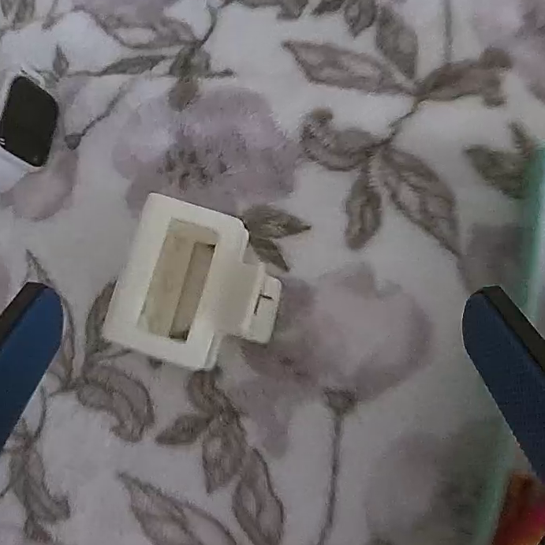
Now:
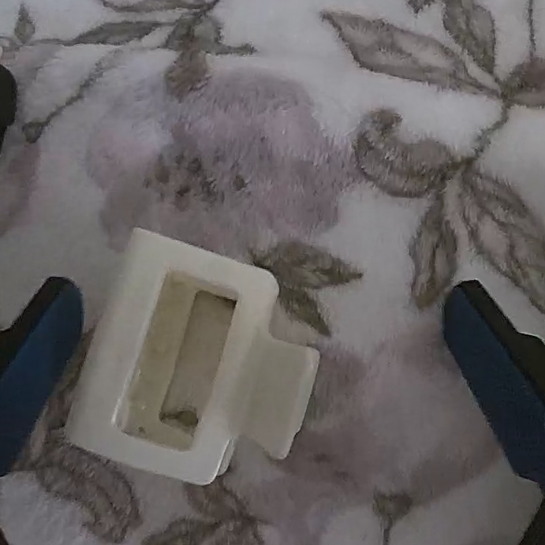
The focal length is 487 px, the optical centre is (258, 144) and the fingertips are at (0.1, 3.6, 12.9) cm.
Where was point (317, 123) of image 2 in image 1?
[274, 122]
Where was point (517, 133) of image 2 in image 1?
[425, 120]
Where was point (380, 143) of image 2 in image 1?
[319, 132]
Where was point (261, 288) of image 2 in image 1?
[234, 231]
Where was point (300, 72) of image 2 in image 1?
[265, 87]
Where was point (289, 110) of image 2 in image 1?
[255, 114]
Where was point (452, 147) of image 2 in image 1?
[370, 132]
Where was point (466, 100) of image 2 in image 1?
[386, 99]
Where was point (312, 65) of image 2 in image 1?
[275, 81]
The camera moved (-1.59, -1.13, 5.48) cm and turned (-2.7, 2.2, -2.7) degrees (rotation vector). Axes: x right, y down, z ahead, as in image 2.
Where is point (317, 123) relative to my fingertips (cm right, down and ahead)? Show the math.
In image 1: (274, 122)
Lens distortion: small
Corrected for the turn = (274, 122) rotated by (2.7, -2.2, 2.7) degrees = (257, 99)
Parallax in x = 257 - 317 = -60 px
Pixels from centre = 257 - 258 = -1 px
Depth = (focal length * move right - pixels from centre * move ahead) / parallax = (487 * (-1.59) - (-1) * 5.48) / (-60) = (-774.33 - (-5.48)) / (-60) = -768.85 / (-60) = 12.8 cm
Right of the camera = (x - centre x) * depth / focal length = (317 - 258) * 12.8 / 487 = 1.6 cm
Down from the camera = (y - centre y) * depth / focal length = (123 - 144) * 12.8 / 487 = -0.6 cm
From the fingertips = (right, down, depth) - fingertips = (1.6, -0.6, 12.8) - (0.1, 3.6, 12.9) = (1.5, -4.2, -0.1) cm
Between the fingers? no
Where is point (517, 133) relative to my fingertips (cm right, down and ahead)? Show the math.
In image 1: (425, 120)
Lens distortion: too large to triangulate
Depth ≈ 12.1 cm
Right of the camera ≈ 7.1 cm
Down from the camera ≈ -0.3 cm
From the fingertips = (right, down, depth) - fingertips = (7.1, -0.3, 12.1) - (0.1, 3.6, 12.9) = (7.0, -3.9, -0.8) cm
Between the fingers? no
